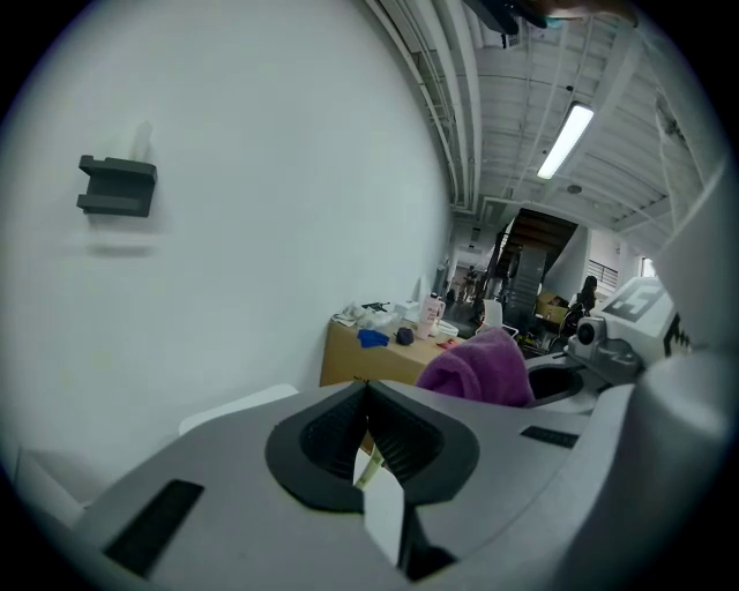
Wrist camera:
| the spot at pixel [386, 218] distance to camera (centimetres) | 107.6 |
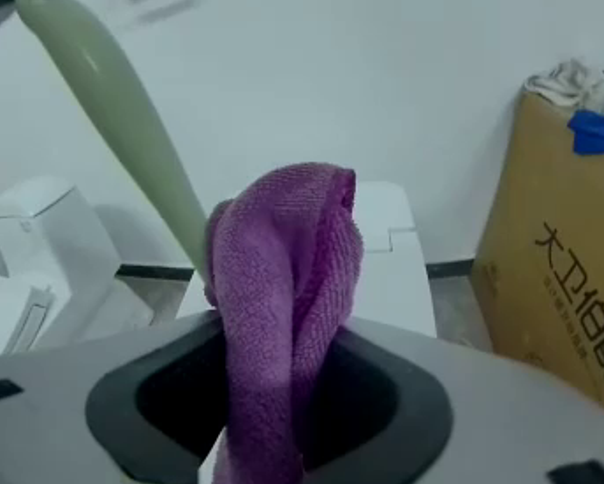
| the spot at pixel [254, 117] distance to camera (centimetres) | 55.6 |
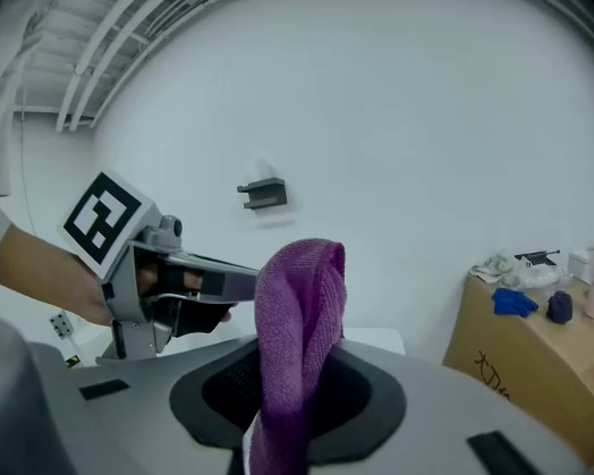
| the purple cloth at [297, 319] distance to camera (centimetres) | 7.4 |
